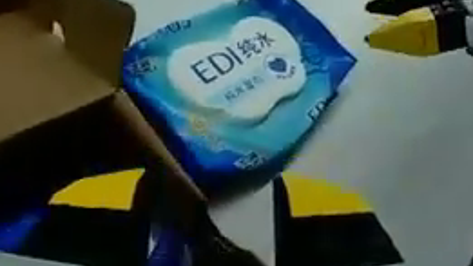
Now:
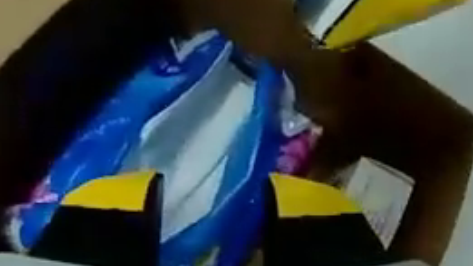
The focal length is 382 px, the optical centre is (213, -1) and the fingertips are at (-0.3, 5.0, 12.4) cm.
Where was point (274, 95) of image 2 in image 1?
[175, 256]
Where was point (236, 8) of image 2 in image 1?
[157, 188]
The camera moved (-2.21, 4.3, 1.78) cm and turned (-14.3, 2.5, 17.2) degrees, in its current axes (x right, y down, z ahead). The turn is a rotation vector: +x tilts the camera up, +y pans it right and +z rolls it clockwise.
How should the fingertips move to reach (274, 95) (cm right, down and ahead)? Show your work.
In image 1: (175, 256)
Lens distortion: significant, but it mostly cancels in the depth
Without the rotation = (175, 256) rotated by (14.3, -2.5, -17.2) degrees = (219, 139)
Parallax in x = 219 - 274 = -55 px
Pixels from centre = 219 - 213 = 6 px
Depth = (focal length · move right - pixels from centre · move ahead) / parallax = (382 · (-2.21) - 6 · 1.78) / (-55) = (-844.22 - 10.68) / (-55) = -854.9 / (-55) = 15.5 cm
Right of the camera = (x - centre x) · depth / focal length = (274 - 213) · 15.5 / 382 = 2.5 cm
Down from the camera = (y - centre y) · depth / focal length = (95 - (-1)) · 15.5 / 382 = 3.9 cm
Offset = (right, down, depth) - fingertips = (2.5, 3.9, 15.5) - (-0.3, 5.0, 12.4) = (2.8, -1.1, 3.1) cm
Between the fingers? no
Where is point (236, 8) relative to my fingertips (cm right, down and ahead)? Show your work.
In image 1: (157, 188)
Lens distortion: too large to triangulate
Depth by eye ≈ 15.2 cm
Right of the camera = (x - centre x) · depth / focal length = (236 - 213) · 15.2 / 382 = 0.9 cm
Down from the camera = (y - centre y) · depth / focal length = (8 - (-1)) · 15.2 / 382 = 0.4 cm
Offset = (right, down, depth) - fingertips = (0.9, 0.4, 15.2) - (-0.3, 5.0, 12.4) = (1.2, -4.6, 2.8) cm
Between the fingers? no
